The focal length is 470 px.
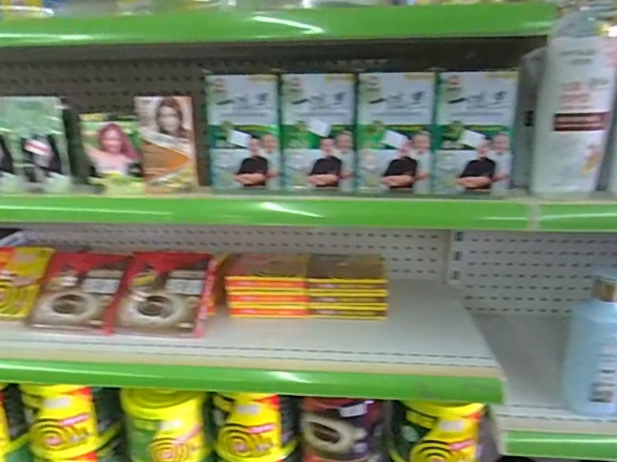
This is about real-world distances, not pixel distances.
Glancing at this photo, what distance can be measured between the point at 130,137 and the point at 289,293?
1.242ft

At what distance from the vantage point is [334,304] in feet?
2.729

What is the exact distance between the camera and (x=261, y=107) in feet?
1.925

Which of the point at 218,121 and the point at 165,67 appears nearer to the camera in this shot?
the point at 218,121

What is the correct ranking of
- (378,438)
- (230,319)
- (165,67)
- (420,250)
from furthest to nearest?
(420,250) > (165,67) > (230,319) > (378,438)

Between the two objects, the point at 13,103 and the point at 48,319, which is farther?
the point at 48,319

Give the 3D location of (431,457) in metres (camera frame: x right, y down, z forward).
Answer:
(0.186, 0.342, 0.703)

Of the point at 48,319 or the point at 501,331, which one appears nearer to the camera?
the point at 48,319

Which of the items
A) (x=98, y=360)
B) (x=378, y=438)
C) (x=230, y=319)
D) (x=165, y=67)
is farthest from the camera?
(x=165, y=67)

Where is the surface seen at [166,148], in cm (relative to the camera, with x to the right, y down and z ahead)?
(-18.7, -10.8, 61.3)

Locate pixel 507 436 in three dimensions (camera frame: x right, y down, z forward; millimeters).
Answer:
(291, 299, 679)

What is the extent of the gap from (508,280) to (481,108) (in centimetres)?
62.3

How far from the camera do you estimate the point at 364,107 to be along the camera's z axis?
57.5 centimetres

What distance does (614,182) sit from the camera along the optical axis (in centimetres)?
60.9

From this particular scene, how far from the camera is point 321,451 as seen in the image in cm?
73.4

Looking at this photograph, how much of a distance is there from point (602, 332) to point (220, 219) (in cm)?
58.2

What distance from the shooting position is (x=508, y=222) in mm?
585

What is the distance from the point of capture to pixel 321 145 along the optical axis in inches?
23.36

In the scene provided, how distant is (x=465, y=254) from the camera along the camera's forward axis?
1.067 m

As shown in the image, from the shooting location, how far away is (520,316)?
108.4cm

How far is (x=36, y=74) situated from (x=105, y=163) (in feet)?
1.598

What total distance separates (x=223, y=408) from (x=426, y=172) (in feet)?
1.541

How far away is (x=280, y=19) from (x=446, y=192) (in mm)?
344
